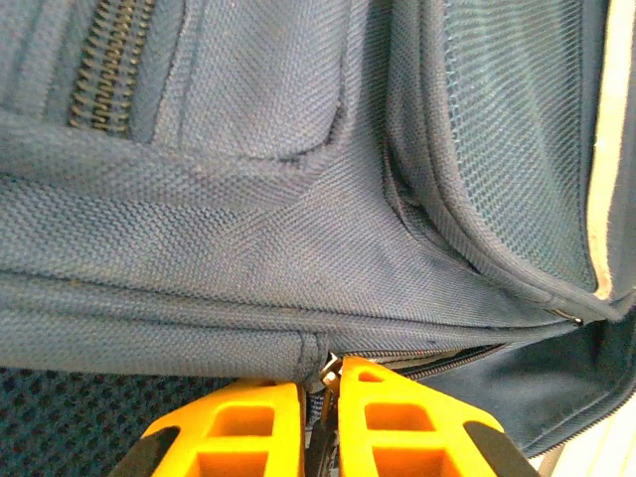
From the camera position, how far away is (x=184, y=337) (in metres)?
0.072

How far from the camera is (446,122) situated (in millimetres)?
80

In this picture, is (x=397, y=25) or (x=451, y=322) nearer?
(x=397, y=25)

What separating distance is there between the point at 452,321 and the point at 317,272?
4.4 cm

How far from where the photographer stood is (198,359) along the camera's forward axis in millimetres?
73

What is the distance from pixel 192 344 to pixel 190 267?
1.4 centimetres

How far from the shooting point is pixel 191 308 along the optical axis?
71 mm

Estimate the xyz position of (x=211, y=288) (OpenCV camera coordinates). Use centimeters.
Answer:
(-1.9, 0.9, 7.3)

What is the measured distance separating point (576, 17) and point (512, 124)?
42mm

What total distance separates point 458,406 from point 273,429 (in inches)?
1.26

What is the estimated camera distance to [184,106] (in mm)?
63

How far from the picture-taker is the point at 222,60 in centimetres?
6.7

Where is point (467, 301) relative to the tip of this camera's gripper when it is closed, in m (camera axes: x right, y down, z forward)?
(0.039, -0.018, 0.012)

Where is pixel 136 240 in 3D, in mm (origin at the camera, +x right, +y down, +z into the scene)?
(-31, 0, 67)

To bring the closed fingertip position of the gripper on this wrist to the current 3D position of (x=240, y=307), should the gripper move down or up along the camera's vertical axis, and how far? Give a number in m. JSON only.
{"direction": "up", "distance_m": 0.021}

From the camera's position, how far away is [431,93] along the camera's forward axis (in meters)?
0.078

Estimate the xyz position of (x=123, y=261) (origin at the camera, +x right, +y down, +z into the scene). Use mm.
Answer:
(-32, 4, 66)

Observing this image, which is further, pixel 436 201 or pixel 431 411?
pixel 436 201

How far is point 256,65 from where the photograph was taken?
0.225ft

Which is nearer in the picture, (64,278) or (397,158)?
(64,278)

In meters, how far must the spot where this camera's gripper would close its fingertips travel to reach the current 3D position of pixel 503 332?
0.058

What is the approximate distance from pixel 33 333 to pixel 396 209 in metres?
0.076

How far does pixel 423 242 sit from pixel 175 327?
0.196 feet

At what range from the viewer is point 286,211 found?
7.8 centimetres

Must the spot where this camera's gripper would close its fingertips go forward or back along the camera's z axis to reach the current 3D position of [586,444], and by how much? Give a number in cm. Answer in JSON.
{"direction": "forward", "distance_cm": 13.5}
